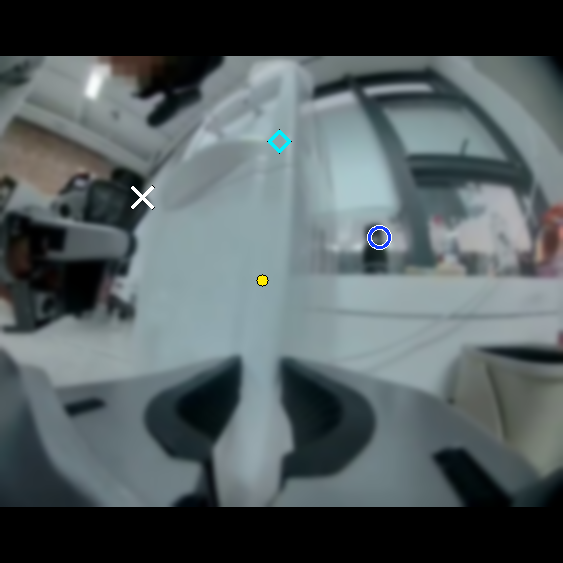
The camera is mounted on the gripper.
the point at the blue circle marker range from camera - 54.2 cm
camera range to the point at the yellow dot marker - 11.5 cm
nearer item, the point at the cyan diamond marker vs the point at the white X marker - the point at the cyan diamond marker
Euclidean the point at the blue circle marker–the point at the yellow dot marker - 59.6 cm
